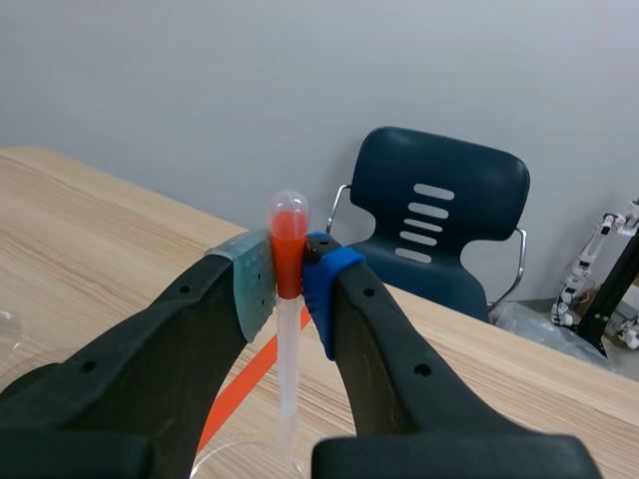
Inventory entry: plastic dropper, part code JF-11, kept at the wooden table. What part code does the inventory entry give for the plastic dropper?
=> The part code given is JF-11.
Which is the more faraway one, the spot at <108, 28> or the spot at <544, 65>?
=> The more distant is the spot at <544, 65>.
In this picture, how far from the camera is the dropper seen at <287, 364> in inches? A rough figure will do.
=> It's 5 inches away.
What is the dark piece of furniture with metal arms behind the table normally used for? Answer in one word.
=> Sitting
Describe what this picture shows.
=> A gripper with two dark fingers holds a clear plastic dropper with an orange band over a light wooden table, with a dark chair against a pale wall behind it.
